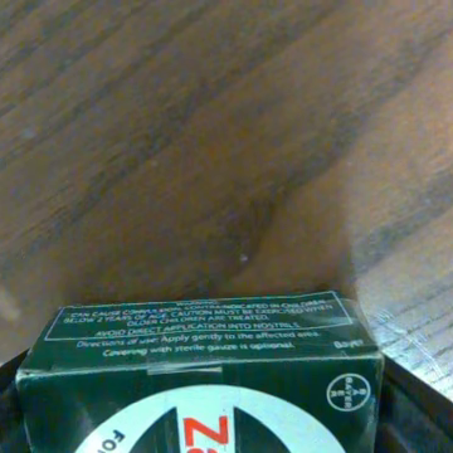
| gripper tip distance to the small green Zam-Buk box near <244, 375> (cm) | 2.8 |
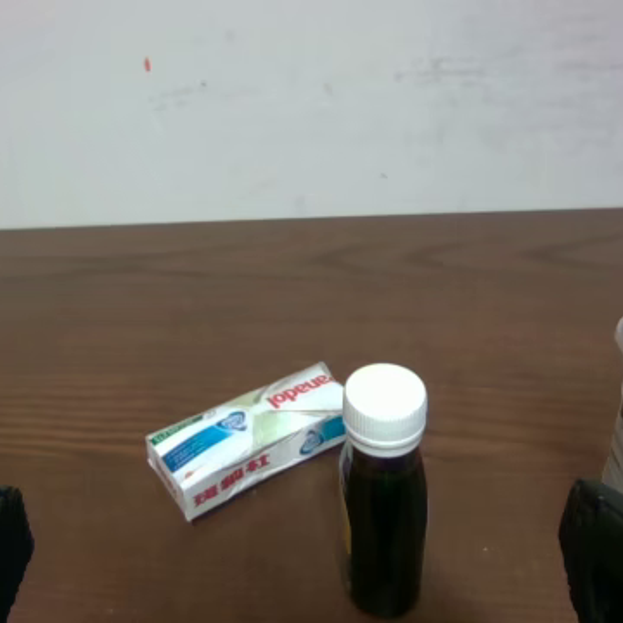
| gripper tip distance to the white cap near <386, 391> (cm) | 11.0 |
